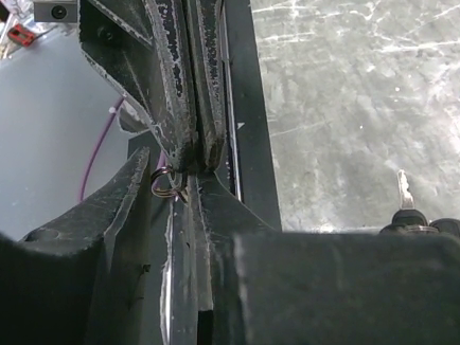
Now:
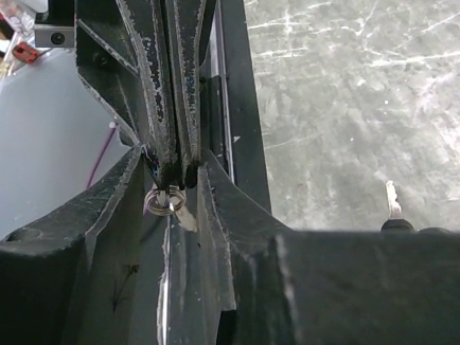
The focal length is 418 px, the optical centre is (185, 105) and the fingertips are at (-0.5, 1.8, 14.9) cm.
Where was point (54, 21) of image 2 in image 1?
out of view
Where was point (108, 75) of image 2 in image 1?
[114, 51]
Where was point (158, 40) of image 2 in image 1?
[175, 7]
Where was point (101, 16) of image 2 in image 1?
out of view
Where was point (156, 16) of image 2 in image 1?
out of view
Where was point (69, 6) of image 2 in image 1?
out of view
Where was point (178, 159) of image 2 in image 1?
[200, 138]
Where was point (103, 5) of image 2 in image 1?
out of view
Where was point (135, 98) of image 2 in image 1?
[147, 74]
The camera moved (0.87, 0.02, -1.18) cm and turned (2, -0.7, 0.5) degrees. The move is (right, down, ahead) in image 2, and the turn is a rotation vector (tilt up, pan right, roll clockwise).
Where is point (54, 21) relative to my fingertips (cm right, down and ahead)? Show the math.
In image 1: out of view, so can't triangulate
Depth: about 18.0 cm
Right of the camera = (x - centre x) * depth / focal length = (54 - 185) * 18.0 / 418 = -5.6 cm
Down from the camera = (y - centre y) * depth / focal length = (21 - 105) * 18.0 / 418 = -3.6 cm
From the fingertips = (right, down, depth) - fingertips = (-5.6, -3.6, 18.0) - (-0.5, 1.8, 14.9) = (-5.1, -5.4, 3.1) cm
Between the fingers? no
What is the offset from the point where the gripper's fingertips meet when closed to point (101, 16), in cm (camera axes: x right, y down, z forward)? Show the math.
In image 1: out of view, so can't triangulate
Depth: about 16.4 cm
Right of the camera = (x - centre x) * depth / focal length = (101 - 185) * 16.4 / 418 = -3.3 cm
Down from the camera = (y - centre y) * depth / focal length = (16 - 105) * 16.4 / 418 = -3.5 cm
From the fingertips = (right, down, depth) - fingertips = (-3.3, -3.5, 16.4) - (-0.5, 1.8, 14.9) = (-2.8, -5.3, 1.5) cm
Between the fingers? no
